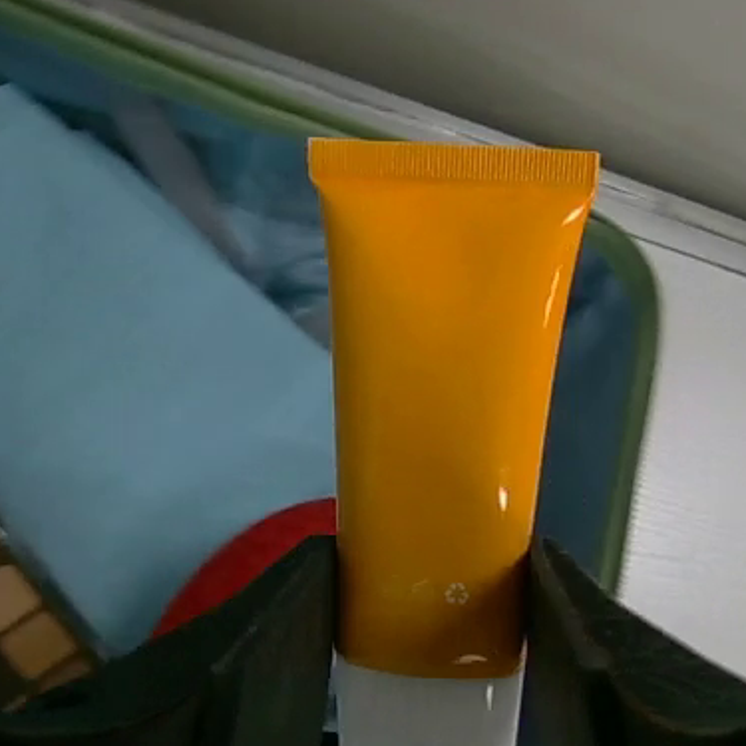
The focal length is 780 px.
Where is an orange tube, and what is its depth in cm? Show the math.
Pixel: (452, 241)
Endpoints: (432, 677), (455, 147)
Span in pixels = sqrt((455 - 432)**2 + (677 - 147)**2) = 530 px
Real span ~ 8.5 cm
Depth = focal length * real span / span in pixels = 780 * 8.5 / 530 = 12.5 cm
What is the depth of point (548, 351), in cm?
12.3
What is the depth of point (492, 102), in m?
0.475
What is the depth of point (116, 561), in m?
0.296
